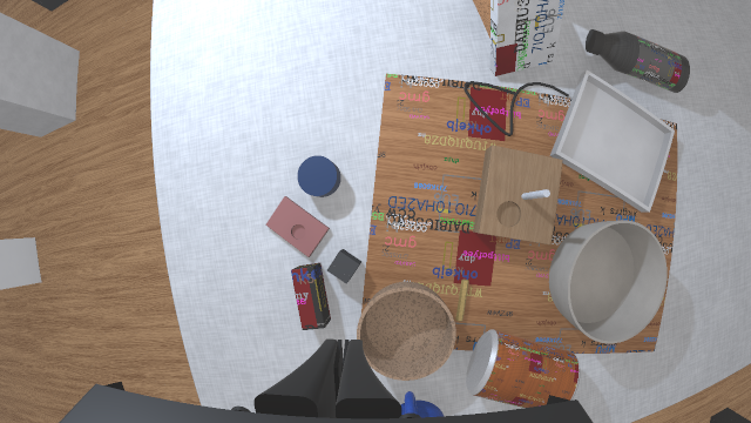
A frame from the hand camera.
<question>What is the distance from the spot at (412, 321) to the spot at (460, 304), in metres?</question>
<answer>0.056m</answer>
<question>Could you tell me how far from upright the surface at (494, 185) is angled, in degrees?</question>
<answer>90 deg</answer>
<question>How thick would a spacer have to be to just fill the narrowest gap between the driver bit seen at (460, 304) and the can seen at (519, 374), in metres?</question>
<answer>0.028m</answer>
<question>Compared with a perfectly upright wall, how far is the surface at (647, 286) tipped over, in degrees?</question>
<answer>4 deg</answer>
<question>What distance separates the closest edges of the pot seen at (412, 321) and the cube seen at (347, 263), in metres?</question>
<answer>0.030m</answer>
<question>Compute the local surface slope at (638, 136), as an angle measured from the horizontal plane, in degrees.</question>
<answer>0 deg</answer>
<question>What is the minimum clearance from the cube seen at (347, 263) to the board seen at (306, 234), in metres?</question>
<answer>0.025m</answer>
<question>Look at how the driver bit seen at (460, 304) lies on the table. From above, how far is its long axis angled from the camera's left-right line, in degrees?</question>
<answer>83 deg</answer>
